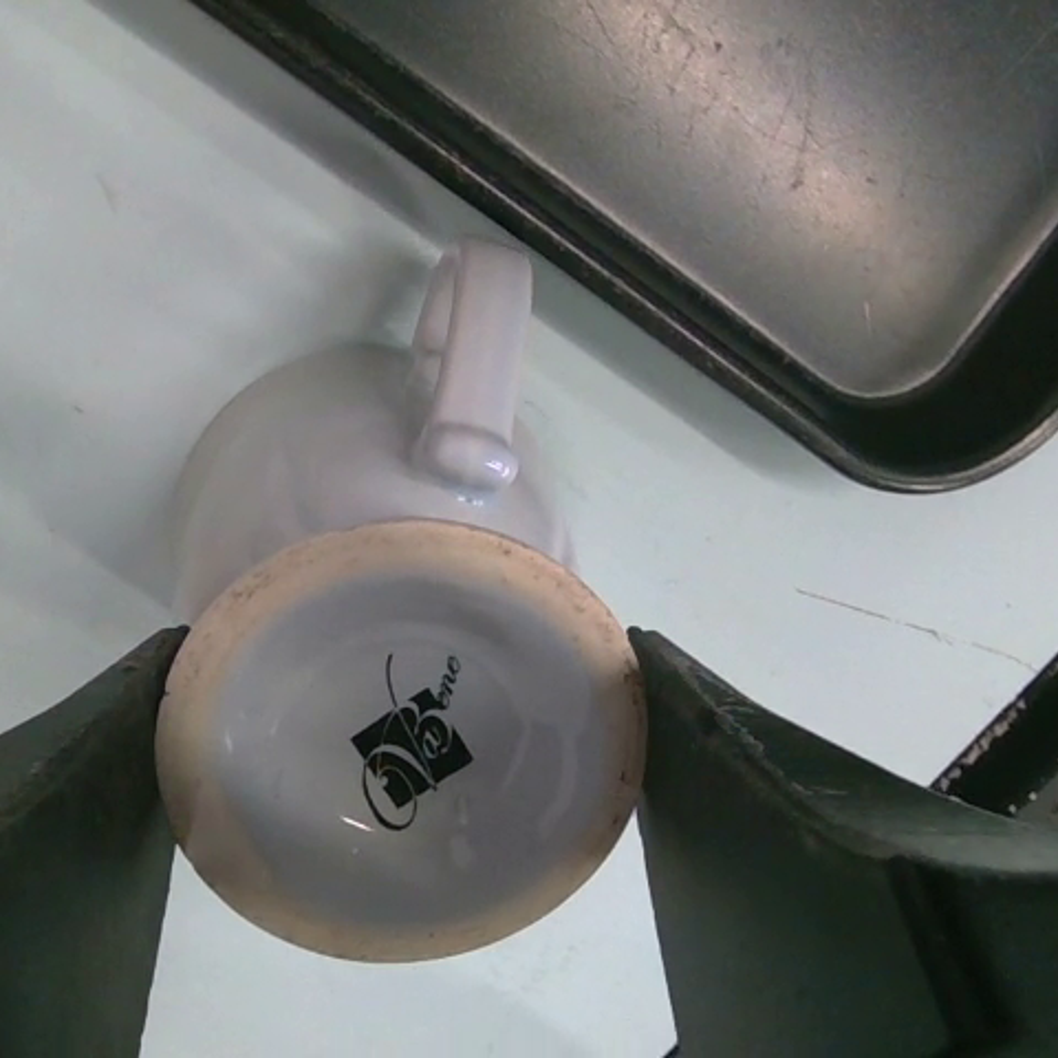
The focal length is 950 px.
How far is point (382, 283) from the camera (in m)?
0.201
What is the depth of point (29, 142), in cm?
18.5
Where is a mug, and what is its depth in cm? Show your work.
Location: (402, 743)
Opposite edges: (170, 674), (569, 567)
Size in the image = √((569 − 170)² + (674 − 567)²) = 413 px
Real size ≈ 5.3 cm
Distance = focal length × real size ÷ size in the image = 950 × 5.3 ÷ 413 = 12.2 cm
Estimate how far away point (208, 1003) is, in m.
0.252
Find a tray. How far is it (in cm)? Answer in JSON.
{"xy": [889, 197], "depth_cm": 20.7}
